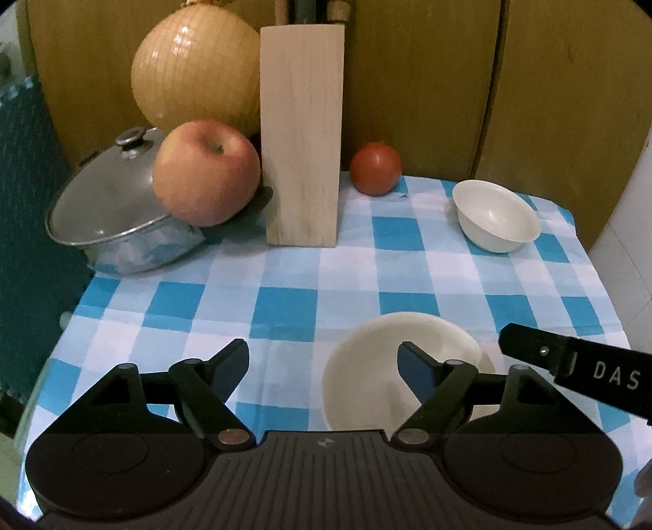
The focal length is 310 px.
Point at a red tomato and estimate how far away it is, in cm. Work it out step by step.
Location: (375, 167)
Endpoints: (351, 160), (399, 179)
Apparent size = √((399 - 351)² + (179 - 160)²) = 52 px
Physical size ≈ 6.2 cm
Depth = focal length · physical size / apparent size = 310 · 6.2 / 52 = 37.0 cm
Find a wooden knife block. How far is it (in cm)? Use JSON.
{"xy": [302, 135], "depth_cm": 24.2}
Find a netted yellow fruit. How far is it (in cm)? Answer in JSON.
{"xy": [196, 69], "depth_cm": 20.4}
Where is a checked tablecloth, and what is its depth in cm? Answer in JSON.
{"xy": [285, 277], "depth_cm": 27.1}
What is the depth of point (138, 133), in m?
0.25
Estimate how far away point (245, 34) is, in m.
0.20
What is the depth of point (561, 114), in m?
0.28
